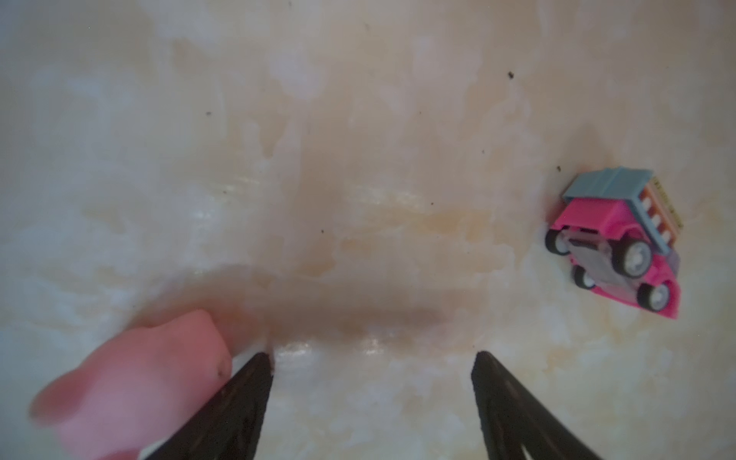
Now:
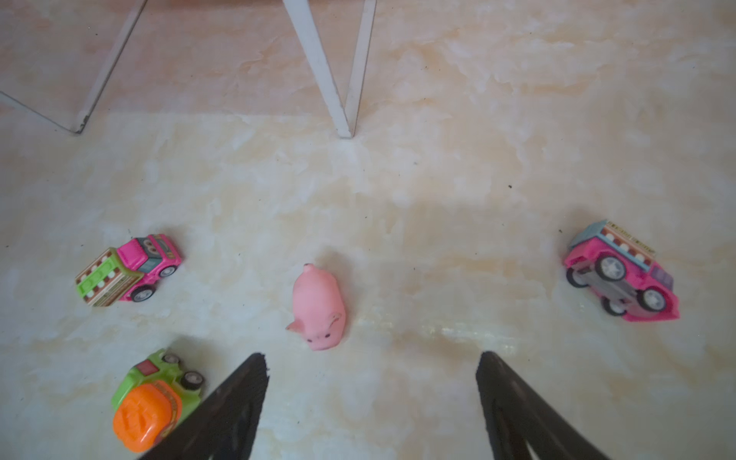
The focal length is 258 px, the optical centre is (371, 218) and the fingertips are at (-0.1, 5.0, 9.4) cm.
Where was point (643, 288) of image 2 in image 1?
[655, 283]
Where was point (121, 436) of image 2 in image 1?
out of view
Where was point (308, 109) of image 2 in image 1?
out of view
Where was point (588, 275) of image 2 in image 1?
[584, 250]
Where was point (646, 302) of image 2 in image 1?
[650, 300]
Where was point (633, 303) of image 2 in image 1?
[621, 288]
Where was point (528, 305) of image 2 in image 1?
[489, 280]
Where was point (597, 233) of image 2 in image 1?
[632, 196]
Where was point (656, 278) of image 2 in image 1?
[669, 264]
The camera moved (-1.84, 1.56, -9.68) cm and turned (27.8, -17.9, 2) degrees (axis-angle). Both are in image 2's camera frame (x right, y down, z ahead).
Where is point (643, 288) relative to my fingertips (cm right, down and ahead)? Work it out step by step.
Same point in image 1: (655, 283)
Lens distortion: small
With the camera's turn undone = (655, 283) rotated by (-27.8, 17.9, -2) degrees = (1225, 574)
Disparity in x = 1225 - 643 = 582 px
Pixels from centre = 1225 - 371 = 854 px
Depth = (focal length × move right - pixels from centre × move ahead) / disparity = (258 × (-1.84) - 854 × (-9.68)) / 582 = (-474.72 - (-8266.72)) / 582 = 7792 / 582 = 13.4 cm
Right of the camera ≈ 14.1 cm
Down from the camera ≈ 3.4 cm
Offset = (right, down, depth) - fingertips = (14.1, 3.4, 13.4) - (-0.1, 5.0, 9.4) = (14.2, -1.6, 4.0) cm
Is that point where the fingertips would close? no
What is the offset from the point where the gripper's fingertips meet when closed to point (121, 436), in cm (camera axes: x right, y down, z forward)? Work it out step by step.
Same point in image 1: out of view, so can't triangulate
Depth ≈ 13.9 cm
Right of the camera ≈ -13.5 cm
Down from the camera ≈ 11.0 cm
Offset = (right, down, depth) - fingertips = (-13.5, 11.0, 13.9) - (-0.1, 5.0, 9.4) = (-13.4, 6.0, 4.5) cm
Is that point where the fingertips would close? no
